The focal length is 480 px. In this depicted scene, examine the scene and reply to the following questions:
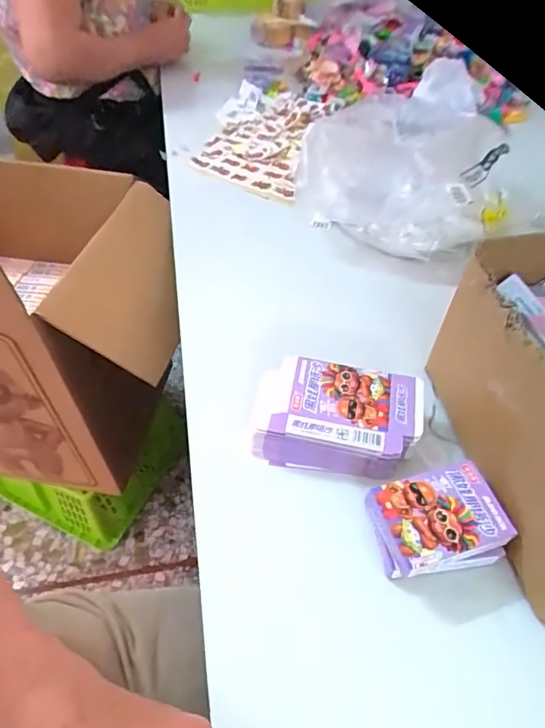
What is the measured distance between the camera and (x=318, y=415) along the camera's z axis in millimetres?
433

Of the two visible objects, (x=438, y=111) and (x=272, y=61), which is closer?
(x=438, y=111)

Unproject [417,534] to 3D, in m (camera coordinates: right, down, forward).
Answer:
(0.107, 0.126, 0.359)

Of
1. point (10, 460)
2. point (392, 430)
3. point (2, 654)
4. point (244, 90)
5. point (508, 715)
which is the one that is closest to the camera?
point (2, 654)

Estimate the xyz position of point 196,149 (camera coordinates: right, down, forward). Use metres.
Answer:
(-0.130, -0.367, 0.828)

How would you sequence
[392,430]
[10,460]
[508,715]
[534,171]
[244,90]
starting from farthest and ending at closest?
1. [244,90]
2. [10,460]
3. [534,171]
4. [392,430]
5. [508,715]

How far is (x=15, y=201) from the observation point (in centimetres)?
88.1

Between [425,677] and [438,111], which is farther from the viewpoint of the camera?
[438,111]

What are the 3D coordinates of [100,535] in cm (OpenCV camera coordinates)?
(-37.2, 37.0, 104.7)

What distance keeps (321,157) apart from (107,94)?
1.881 ft

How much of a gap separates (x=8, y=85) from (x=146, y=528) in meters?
1.389

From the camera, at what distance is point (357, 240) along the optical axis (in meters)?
0.645

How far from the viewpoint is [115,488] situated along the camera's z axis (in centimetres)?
94.0

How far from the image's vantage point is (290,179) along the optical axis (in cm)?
74.8

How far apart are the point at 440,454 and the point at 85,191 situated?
2.335 ft

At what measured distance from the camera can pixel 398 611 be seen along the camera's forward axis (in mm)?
374

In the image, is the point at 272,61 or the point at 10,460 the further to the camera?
the point at 272,61

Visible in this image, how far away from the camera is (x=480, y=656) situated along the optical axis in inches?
13.69

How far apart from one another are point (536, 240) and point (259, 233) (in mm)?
494

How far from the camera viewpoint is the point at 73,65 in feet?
3.048

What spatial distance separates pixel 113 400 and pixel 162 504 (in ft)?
1.134

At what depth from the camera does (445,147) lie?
644 mm

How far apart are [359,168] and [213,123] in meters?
0.402
